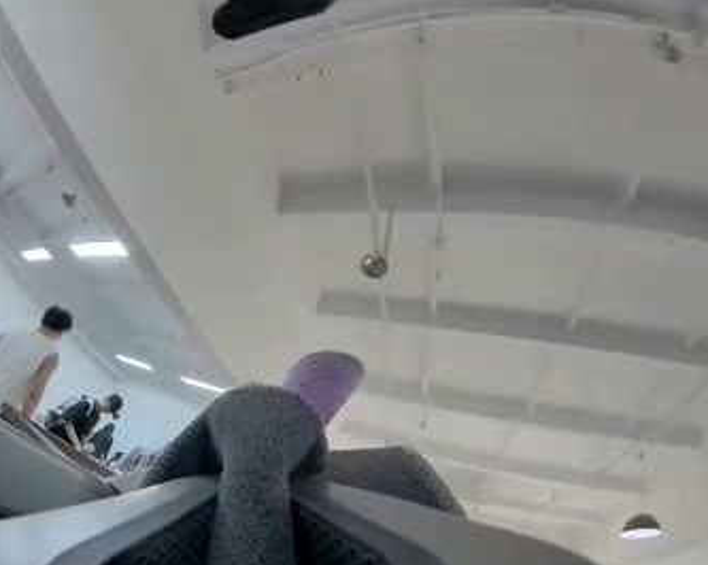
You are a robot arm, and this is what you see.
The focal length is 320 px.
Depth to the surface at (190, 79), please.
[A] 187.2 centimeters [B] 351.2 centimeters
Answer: A
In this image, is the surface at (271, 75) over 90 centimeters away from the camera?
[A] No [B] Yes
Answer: B
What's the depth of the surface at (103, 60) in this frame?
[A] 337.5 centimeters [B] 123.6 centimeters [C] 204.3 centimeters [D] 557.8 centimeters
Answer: B
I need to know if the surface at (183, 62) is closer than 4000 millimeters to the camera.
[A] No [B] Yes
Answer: B
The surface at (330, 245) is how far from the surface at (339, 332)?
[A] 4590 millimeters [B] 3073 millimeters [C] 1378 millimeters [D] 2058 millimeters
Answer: C
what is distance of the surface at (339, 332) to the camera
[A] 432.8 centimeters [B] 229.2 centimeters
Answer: A
